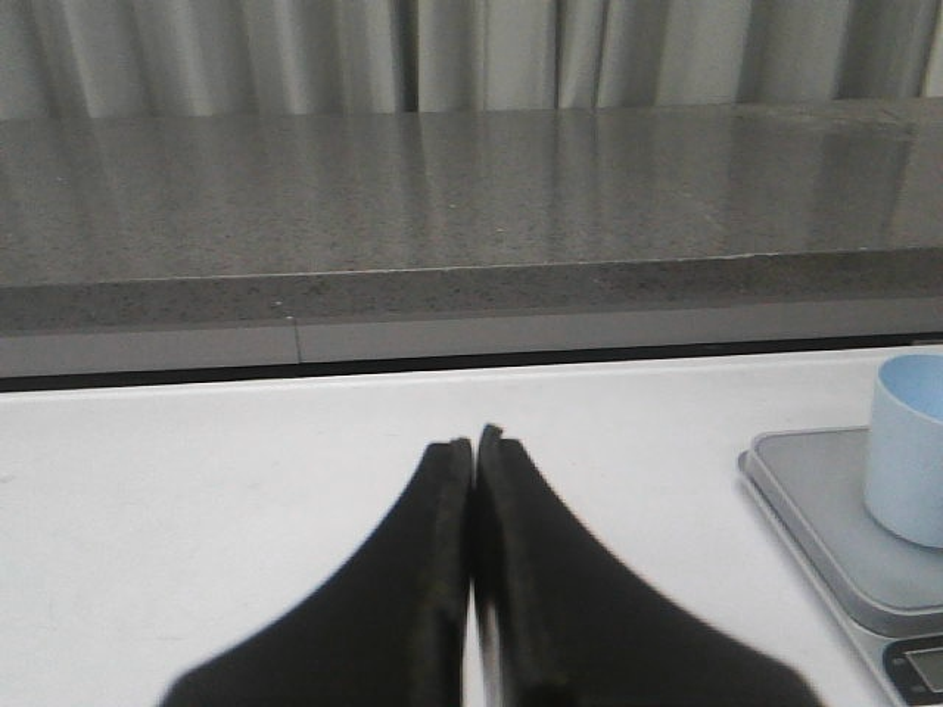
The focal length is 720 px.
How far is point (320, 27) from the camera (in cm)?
108.6
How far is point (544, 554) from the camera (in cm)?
8.2
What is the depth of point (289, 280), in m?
0.563
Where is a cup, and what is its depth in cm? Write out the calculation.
Pixel: (905, 438)
Edge pixels: (903, 355), (903, 536)
Apparent size = 536 - 355 = 181 px
Physical size ≈ 9.5 cm
Distance = focal length · physical size / apparent size = 720 · 9.5 / 181 = 37.8 cm
